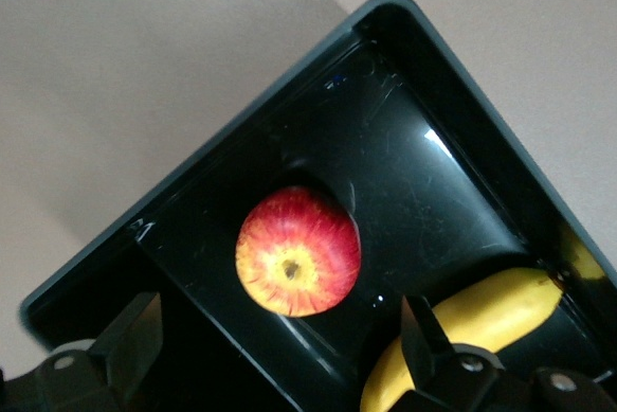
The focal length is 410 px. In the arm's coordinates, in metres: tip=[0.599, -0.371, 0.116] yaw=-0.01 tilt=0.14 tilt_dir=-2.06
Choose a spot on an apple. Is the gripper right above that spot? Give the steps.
Apple: pixel (297, 248)
Where the gripper would land: (295, 253)
Error right in the picture ≈ 0.002 m
Error up in the picture ≈ 0.003 m
Picture right, in the arm's axes = (cos(yaw), sin(yaw)) = (cos(-0.01), sin(-0.01)) = (1.000, -0.010)
Picture up, in the arm's axes = (-sin(yaw), cos(yaw)) = (0.010, 1.000)
Move = error right × picture right + error up × picture up = 0.002 × (1.000, -0.010) + 0.003 × (0.010, 1.000) = (0.002, 0.003) m
Target = tip + move = (0.599, -0.371) + (0.002, 0.003) = (0.601, -0.368) m
Length of the move = √(0.002² + 0.003²) = 0.004 m
Lined up (within 0.02 m)? 0.004 < 0.02, so yes
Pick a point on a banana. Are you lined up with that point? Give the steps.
Banana: pixel (488, 316)
Where the gripper would land: (295, 253)
Error right in the picture ≈ 0.119 m
Error up in the picture ≈ -0.056 m
Picture right, in the arm's axes = (cos(yaw), sin(yaw)) = (cos(-0.01), sin(-0.01)) = (1.000, -0.010)
Picture up, in the arm's axes = (-sin(yaw), cos(yaw)) = (0.010, 1.000)
Move = error right × picture right + error up × picture up = 0.119 × (1.000, -0.010) + (-0.056) × (0.010, 1.000) = (0.118, -0.057) m
Target = tip + move = (0.599, -0.371) + (0.118, -0.057) = (0.717, -0.428) m
Length of the move = √(0.118² + (-0.057)²) = 0.131 m
Lined up (within 0.02 m)? 0.131 ≥ 0.02, so no
